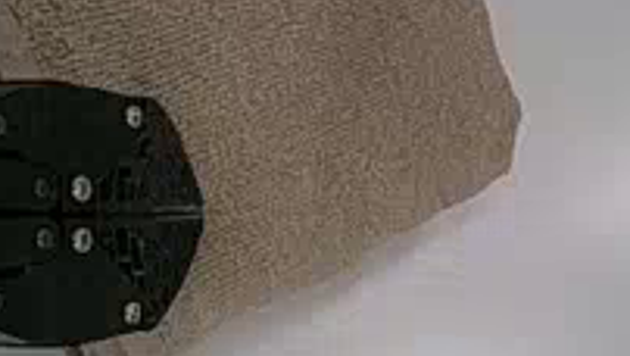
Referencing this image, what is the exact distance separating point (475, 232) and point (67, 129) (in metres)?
0.215

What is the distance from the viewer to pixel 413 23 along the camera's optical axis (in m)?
0.279

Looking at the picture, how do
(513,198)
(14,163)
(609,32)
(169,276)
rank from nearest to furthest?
(14,163), (169,276), (513,198), (609,32)

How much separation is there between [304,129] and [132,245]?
8.6 cm

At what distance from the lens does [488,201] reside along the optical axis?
1.101 ft

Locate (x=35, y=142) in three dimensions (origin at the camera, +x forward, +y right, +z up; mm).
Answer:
(155, -58, 7)

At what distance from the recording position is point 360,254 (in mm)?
262

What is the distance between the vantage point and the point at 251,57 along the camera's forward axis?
0.778 ft

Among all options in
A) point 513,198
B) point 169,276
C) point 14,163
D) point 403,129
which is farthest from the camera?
point 513,198

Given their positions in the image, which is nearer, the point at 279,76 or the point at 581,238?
the point at 279,76

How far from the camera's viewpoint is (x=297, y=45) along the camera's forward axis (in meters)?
0.248

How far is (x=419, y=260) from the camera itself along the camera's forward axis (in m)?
0.303

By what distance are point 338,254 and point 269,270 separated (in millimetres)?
30

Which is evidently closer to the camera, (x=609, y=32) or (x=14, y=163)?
(x=14, y=163)

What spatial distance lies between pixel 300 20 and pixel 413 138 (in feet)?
0.222

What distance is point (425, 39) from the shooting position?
0.283 meters

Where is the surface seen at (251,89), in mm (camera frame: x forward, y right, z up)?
(237, -20, 30)

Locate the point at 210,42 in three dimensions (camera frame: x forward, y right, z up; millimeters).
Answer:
(229, -32, 43)

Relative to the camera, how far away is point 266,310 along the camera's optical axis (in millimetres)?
255

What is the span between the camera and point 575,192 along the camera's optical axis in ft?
1.260

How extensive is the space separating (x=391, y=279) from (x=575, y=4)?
0.227m

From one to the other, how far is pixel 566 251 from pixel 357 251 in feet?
0.557
